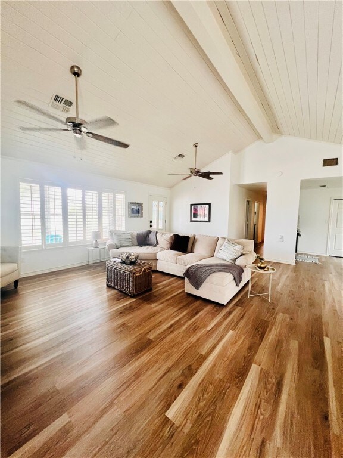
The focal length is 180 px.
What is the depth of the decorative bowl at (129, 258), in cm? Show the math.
Edge pixels: (119, 258), (138, 258)
True size: about 36.0 cm
Apparent size = 138 - 119 = 19 px
Depth = focal length * true size / apparent size = 180 * 36.0 / 19 = 341.1 cm
